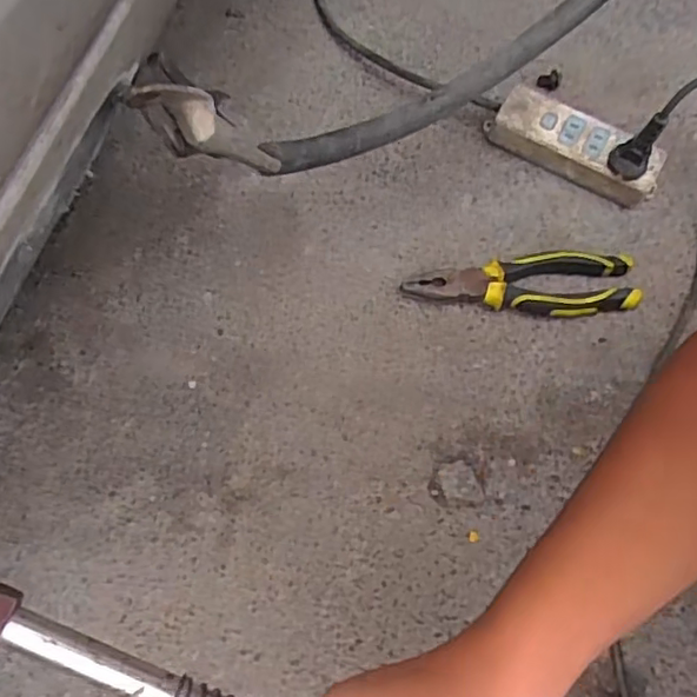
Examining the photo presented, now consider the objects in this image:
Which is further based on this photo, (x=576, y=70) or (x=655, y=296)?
(x=576, y=70)

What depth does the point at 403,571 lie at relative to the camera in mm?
493

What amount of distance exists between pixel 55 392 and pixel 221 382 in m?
0.135

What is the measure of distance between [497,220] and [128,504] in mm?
398

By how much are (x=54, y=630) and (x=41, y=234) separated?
0.601 feet

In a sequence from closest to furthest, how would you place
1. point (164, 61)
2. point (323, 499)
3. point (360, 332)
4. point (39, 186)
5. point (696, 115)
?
point (39, 186)
point (164, 61)
point (323, 499)
point (360, 332)
point (696, 115)

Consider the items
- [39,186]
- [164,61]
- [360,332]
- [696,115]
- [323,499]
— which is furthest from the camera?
[696,115]

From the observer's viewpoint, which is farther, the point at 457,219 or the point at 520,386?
the point at 457,219

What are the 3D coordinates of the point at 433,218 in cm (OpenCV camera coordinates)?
(7.8, -11.8, 61.0)

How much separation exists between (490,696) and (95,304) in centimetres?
44.6

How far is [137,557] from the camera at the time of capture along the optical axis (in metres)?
0.494

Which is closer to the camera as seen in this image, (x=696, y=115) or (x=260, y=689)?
(x=260, y=689)

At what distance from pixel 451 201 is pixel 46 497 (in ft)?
1.387

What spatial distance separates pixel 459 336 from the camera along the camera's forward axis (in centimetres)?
56.8

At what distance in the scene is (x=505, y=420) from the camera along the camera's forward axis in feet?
1.777

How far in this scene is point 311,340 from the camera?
566 mm

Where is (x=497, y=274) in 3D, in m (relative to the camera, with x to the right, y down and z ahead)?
(0.126, -0.062, 0.569)

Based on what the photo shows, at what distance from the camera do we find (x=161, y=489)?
513 mm

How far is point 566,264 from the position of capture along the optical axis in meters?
0.580

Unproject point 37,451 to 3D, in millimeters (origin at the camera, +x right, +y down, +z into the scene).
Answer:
(-243, 80, 524)

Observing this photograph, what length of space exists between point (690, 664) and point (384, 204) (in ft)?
1.435

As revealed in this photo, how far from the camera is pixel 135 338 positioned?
0.568 m

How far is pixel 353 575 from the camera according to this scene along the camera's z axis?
49.0 centimetres
